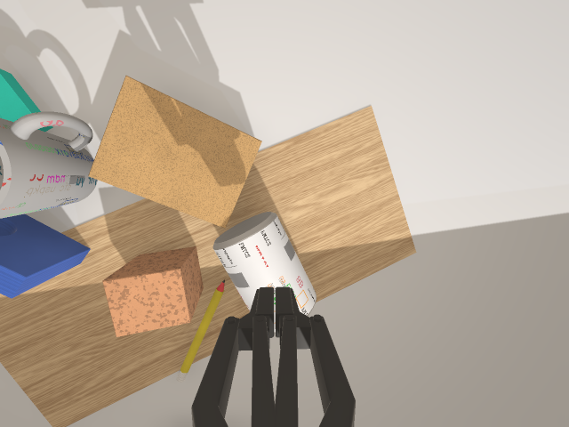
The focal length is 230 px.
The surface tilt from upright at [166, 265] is 0 deg.
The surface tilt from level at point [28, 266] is 90 deg.
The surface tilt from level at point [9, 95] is 1 deg.
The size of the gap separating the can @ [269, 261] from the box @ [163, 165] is 0.9 cm.
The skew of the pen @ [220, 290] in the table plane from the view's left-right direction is 65 deg.
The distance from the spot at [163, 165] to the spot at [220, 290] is 15.5 cm.
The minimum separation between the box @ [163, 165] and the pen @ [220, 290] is 7.3 cm.
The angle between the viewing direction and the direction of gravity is 13 deg.
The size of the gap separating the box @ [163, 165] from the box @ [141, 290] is 4.4 cm.
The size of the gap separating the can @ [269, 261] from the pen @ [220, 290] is 2.5 cm.
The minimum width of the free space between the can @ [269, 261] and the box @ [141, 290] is 2.6 cm.
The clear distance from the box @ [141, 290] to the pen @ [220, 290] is 1.4 cm.
